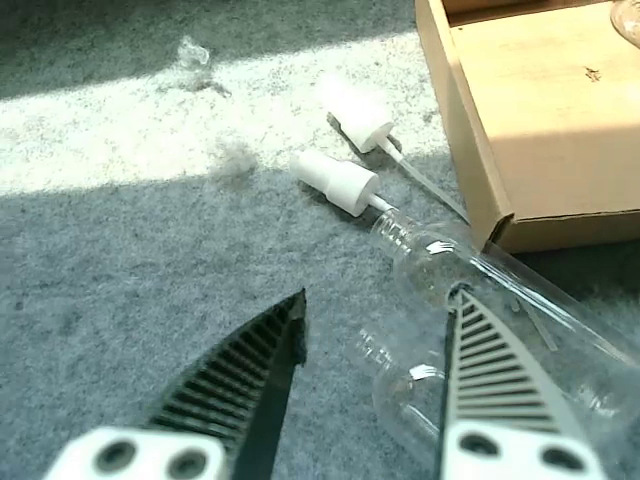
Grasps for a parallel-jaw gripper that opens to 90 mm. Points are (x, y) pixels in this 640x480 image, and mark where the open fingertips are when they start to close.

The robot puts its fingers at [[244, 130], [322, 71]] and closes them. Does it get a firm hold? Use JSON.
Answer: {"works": false, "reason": "misses"}

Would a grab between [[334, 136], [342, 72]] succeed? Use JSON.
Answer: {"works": false, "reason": "slips"}

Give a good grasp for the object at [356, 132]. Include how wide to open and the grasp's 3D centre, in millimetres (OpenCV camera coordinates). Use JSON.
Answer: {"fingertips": [[318, 139], [372, 92]], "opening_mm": 41, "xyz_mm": [14, -66, 242]}

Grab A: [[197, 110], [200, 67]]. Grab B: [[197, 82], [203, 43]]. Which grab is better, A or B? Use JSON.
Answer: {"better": "B", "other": "finger_hits_object"}

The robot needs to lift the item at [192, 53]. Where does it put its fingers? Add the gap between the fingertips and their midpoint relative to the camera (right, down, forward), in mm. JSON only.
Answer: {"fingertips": [[193, 83], [199, 42]], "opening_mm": 31, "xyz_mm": [-74, -105, 271]}

